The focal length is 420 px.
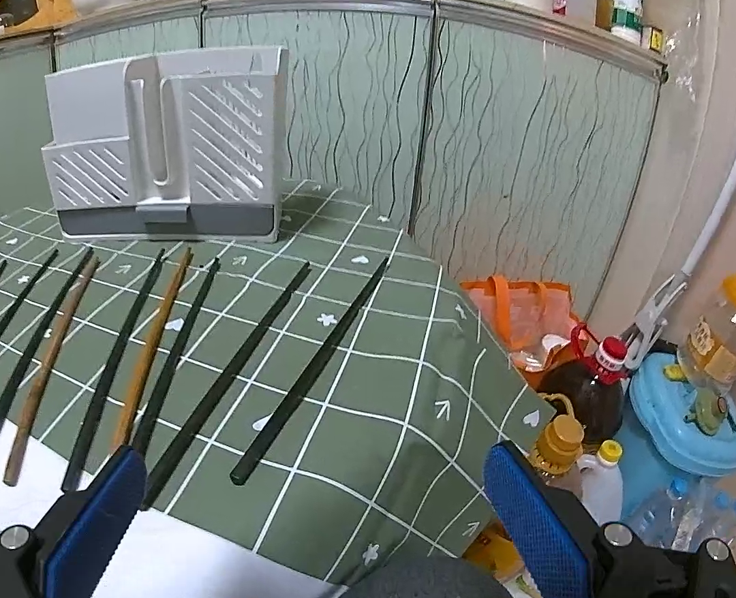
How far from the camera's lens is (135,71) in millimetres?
294

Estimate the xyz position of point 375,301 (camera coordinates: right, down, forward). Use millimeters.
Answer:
(6, 2, 328)

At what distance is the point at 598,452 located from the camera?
1.654 feet

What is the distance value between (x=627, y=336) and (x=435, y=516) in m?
0.613

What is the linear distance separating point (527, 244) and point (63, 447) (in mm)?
817

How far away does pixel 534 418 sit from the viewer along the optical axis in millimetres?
313

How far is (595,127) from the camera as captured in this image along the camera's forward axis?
0.650 meters

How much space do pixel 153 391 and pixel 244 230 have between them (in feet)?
0.660

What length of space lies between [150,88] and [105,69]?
0.200ft

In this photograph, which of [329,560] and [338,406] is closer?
[329,560]

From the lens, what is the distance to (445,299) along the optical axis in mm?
339

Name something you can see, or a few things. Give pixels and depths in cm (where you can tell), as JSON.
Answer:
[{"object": "orange bag", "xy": [515, 308], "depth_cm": 71.6}, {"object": "blue plastic container", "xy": [685, 438]}]

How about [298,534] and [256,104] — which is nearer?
[298,534]

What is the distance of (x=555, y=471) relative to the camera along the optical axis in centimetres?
40.3

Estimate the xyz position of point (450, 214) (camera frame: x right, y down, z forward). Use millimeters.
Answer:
(162, -166, 800)

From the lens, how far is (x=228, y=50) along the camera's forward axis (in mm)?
344

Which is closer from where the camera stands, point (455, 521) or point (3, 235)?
point (455, 521)

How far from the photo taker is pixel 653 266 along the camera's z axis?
61.9 cm
